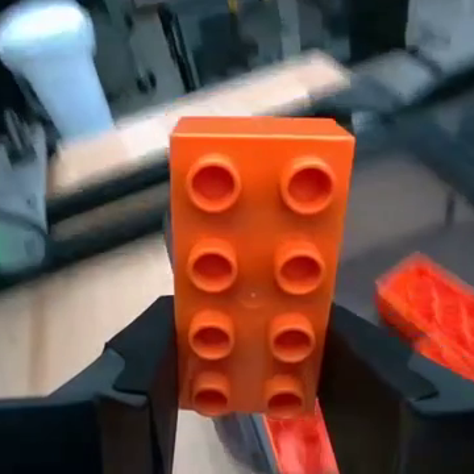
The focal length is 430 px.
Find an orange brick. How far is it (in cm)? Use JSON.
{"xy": [263, 263], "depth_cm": 7.8}
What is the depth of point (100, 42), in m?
2.130
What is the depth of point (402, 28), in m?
2.004
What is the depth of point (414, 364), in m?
0.070
